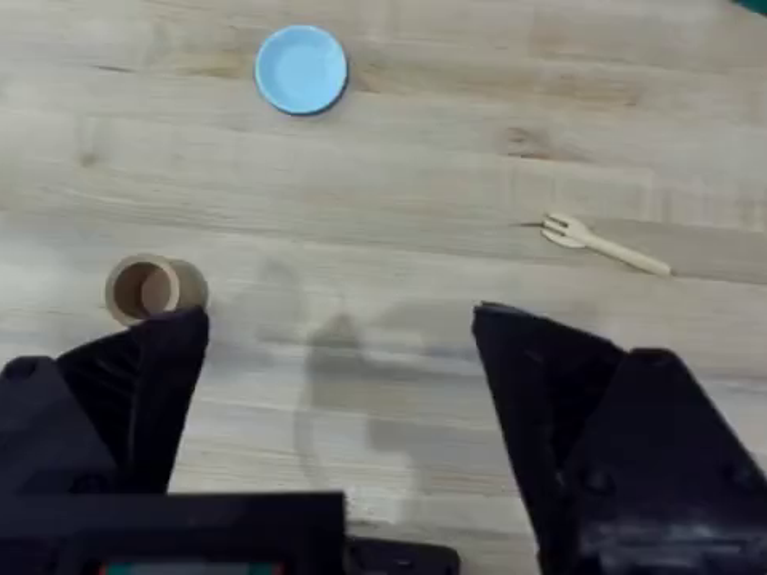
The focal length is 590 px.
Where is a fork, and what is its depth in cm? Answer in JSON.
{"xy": [564, 230], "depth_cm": 50.0}
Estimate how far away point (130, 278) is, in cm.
45.8
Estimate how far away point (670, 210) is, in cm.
50.5
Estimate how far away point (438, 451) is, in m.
0.490
